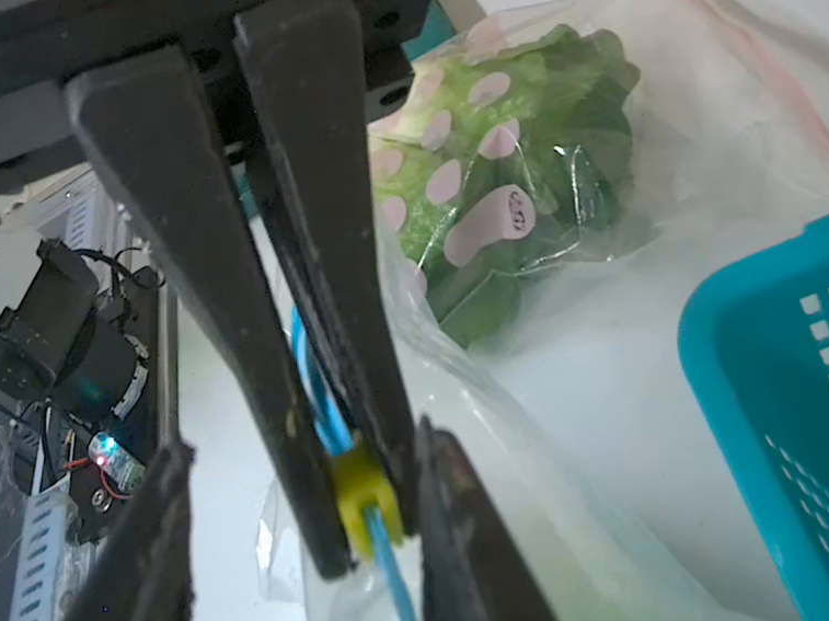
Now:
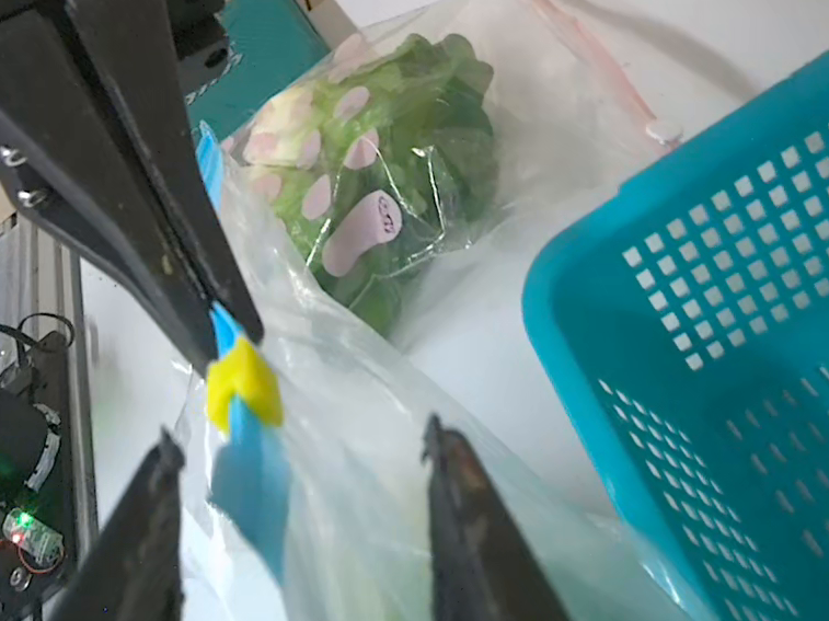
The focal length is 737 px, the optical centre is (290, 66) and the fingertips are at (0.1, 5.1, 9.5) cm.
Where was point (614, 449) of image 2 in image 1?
[785, 514]
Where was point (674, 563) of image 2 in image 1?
out of view
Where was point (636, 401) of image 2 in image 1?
[798, 462]
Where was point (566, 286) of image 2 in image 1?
[732, 325]
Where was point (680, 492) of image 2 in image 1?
out of view
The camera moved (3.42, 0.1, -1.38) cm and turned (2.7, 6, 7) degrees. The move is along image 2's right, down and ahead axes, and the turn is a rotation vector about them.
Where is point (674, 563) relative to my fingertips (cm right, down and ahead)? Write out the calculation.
In image 1: out of view, so can't triangulate
Depth ≈ 22.9 cm
Right of the camera ≈ 11.9 cm
Down from the camera ≈ 14.5 cm
Offset = (right, down, depth) - fingertips = (11.9, 14.5, 22.9) - (0.1, 5.1, 9.5) = (11.8, 9.4, 13.4) cm
Is that point where the fingertips would close? no
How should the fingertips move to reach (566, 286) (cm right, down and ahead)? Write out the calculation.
In image 1: (732, 325)
Lens distortion: small
Corrected for the turn = (732, 325) rotated by (-2.7, -6, -7) degrees = (667, 299)
Parallax in x = 667 - 566 = 101 px
Pixels from centre = 667 - 290 = 377 px
Depth = (focal length · move right - pixels from centre · move ahead) / parallax = (737 · 3.42 - 377 · (-1.38)) / 101 = (2520.54 - (-520.26)) / 101 = 3040.8 / 101 = 30.1 cm
Right of the camera ≈ 11.3 cm
Down from the camera ≈ 8.4 cm
Offset = (right, down, depth) - fingertips = (11.3, 8.4, 30.1) - (0.1, 5.1, 9.5) = (11.2, 3.3, 20.6) cm
Is that point where the fingertips would close? no
